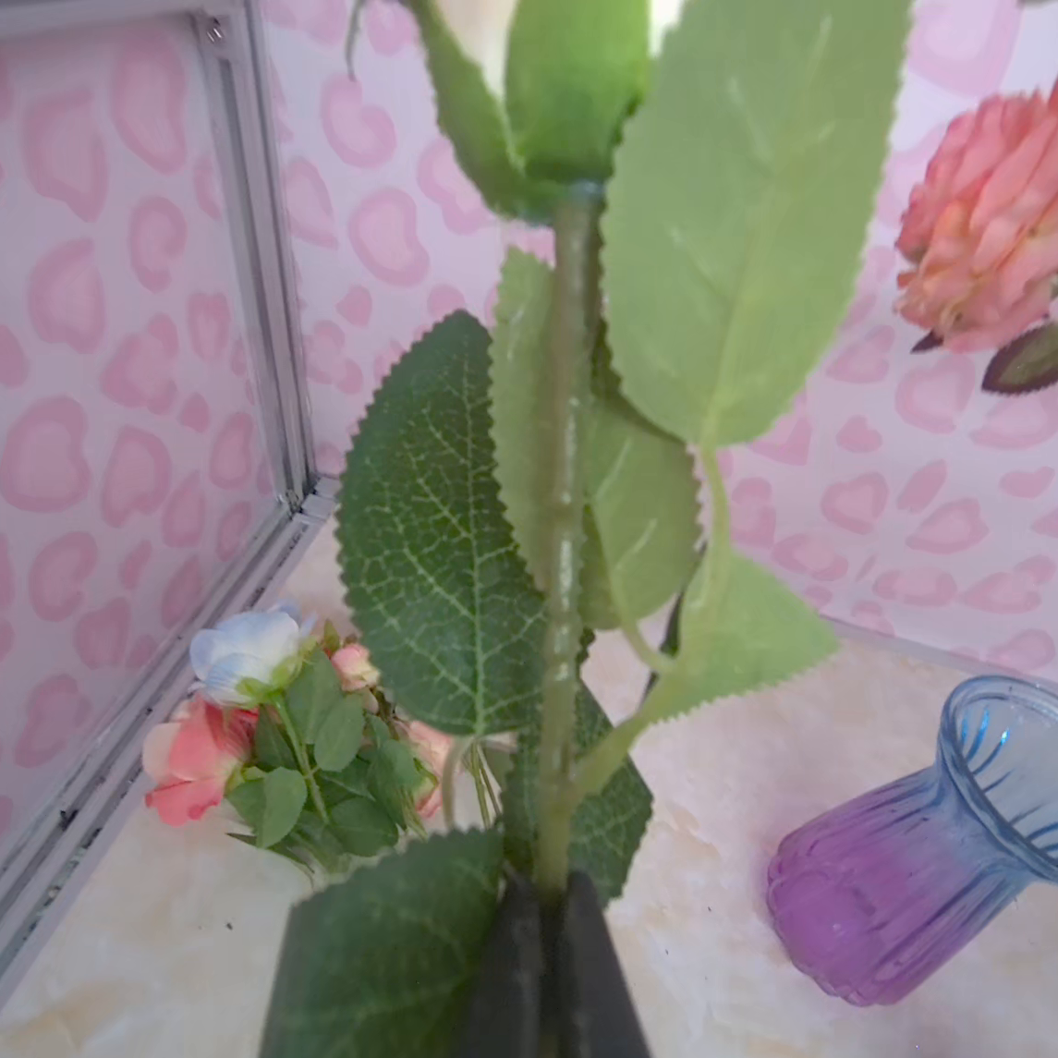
Question: Picture this frame reflected across its vertical center line. On which side of the green stem seen at <559, 713>, left or right, does the purple vase seen at <904, 868> land?
Answer: left

Question: Of the purple vase seen at <904, 868> or the pale blue-white bloom seen at <238, 652>, which one would someone be wrong to call the one on the right in this photo?
Answer: the pale blue-white bloom

Question: If sunlight bounced off a mirror at the green stem seen at <559, 713> and landed on the pale blue-white bloom seen at <238, 652>, which way in the frame would the reflected light travel, left or right?
Answer: left

